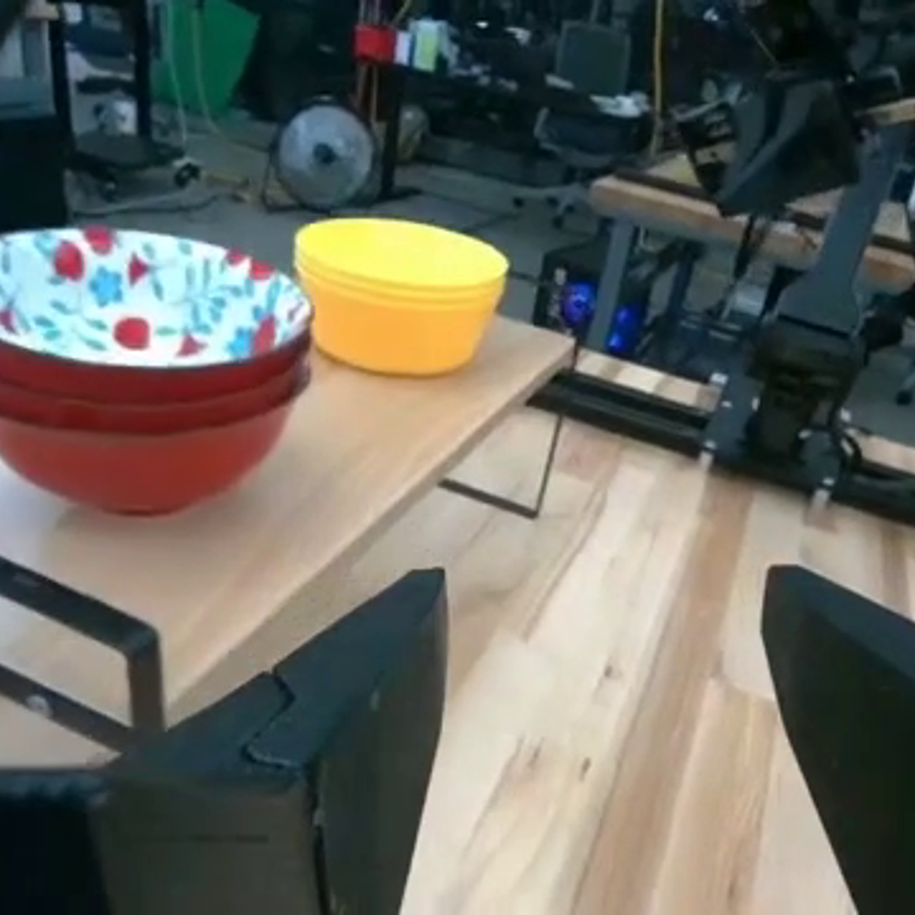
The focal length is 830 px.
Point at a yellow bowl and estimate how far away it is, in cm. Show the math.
Location: (400, 255)
Endpoints: (295, 239), (507, 270)
Size in pixels = √((507 − 295)² + (270 − 239)²) = 214 px
True size ≈ 11.8 cm
Depth = focal length × true size ÷ size in pixels = 830 × 11.8 ÷ 214 = 45.8 cm
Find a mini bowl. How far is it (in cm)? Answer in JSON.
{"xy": [130, 474], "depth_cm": 26.6}
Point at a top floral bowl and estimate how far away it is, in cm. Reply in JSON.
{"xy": [102, 296], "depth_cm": 32.7}
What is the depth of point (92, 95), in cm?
400.0
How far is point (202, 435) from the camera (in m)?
0.266
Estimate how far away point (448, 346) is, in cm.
45.5
